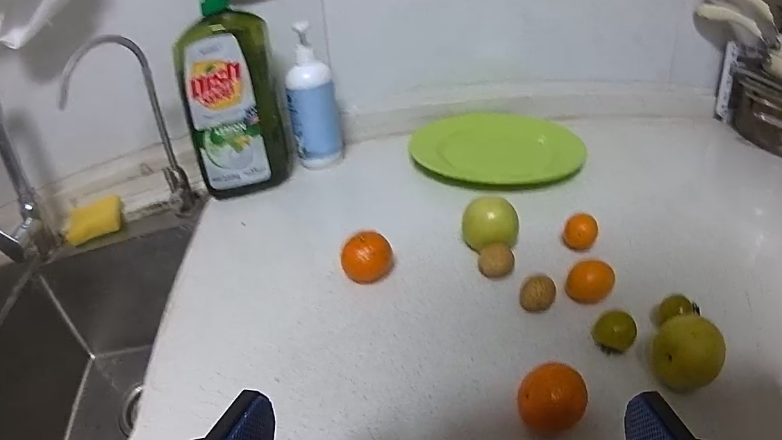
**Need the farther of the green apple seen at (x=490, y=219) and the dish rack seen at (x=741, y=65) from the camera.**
the dish rack

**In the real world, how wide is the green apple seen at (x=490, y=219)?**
around 4.7 centimetres

